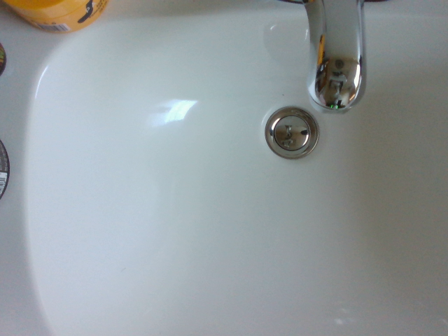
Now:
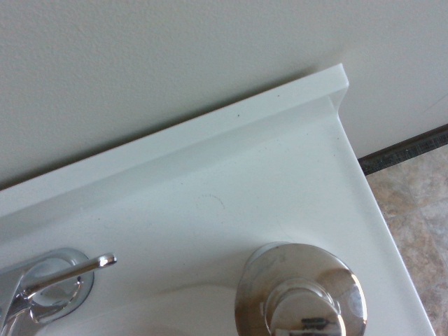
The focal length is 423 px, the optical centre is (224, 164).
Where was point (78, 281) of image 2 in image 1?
out of view
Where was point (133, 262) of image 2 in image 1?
out of view
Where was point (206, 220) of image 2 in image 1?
out of view
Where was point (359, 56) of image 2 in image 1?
out of view
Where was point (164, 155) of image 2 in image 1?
out of view
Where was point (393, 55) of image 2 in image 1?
out of view
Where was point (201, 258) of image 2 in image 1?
out of view
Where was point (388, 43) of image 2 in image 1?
out of view
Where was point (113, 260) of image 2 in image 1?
out of view
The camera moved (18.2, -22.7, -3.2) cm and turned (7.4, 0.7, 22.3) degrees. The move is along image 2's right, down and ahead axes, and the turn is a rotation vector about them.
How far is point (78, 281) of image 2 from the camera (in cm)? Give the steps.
In image 1: out of view, so can't triangulate
Estimated depth ≈ 32.9 cm
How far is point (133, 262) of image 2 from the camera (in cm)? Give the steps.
In image 1: out of view, so can't triangulate
Estimated depth ≈ 35.1 cm
